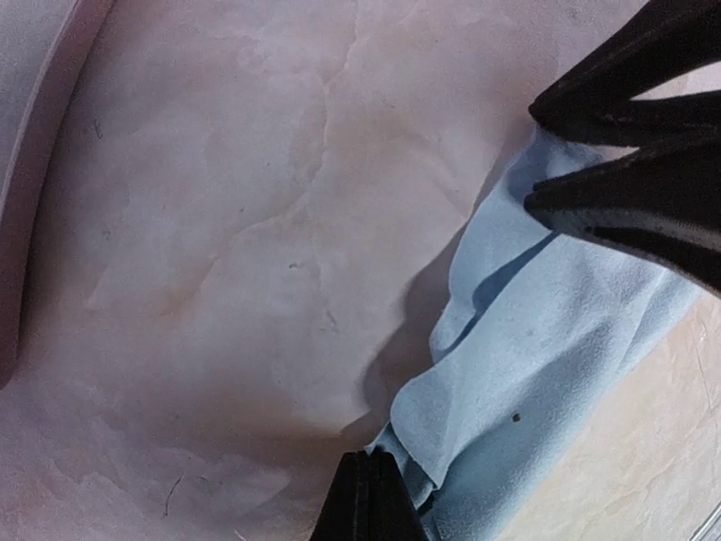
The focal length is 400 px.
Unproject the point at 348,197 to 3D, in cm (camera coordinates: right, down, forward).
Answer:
(-0.3, -1.7, 9.0)

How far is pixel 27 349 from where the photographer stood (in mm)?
80

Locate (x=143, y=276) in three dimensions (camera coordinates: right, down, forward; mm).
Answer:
(-51, 1, 84)

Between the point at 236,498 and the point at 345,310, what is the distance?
60mm

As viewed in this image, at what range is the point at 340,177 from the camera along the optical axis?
0.089 metres

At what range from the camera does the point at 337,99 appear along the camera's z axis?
0.087 m

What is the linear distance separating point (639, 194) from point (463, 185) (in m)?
0.045

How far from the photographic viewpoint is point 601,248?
0.096 meters

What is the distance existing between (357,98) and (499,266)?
0.174ft

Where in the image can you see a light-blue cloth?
[541, 373]

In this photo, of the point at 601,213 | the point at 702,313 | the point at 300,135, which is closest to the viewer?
the point at 601,213

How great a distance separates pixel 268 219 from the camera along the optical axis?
0.288ft

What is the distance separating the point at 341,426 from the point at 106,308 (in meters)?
0.066

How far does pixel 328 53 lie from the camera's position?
8.6cm

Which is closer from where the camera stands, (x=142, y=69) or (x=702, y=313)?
(x=142, y=69)

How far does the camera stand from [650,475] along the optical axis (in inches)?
4.56

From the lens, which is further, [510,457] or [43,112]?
[510,457]

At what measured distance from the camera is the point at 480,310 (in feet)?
0.310
